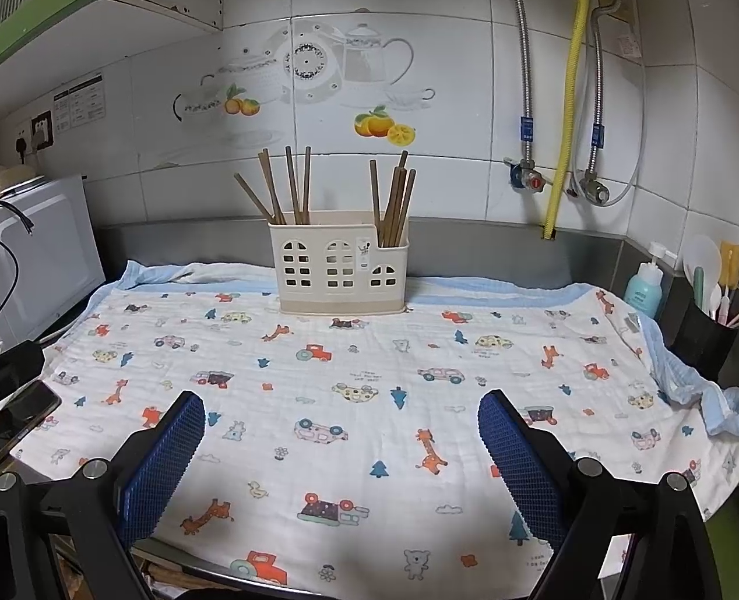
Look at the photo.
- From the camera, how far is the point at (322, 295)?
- 52.4 centimeters, roughly.
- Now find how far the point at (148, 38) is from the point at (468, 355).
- 70.1 centimeters or so.
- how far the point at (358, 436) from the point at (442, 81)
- It comes to 52.9 centimeters.
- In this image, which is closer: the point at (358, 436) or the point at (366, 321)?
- The point at (358, 436), it seems.
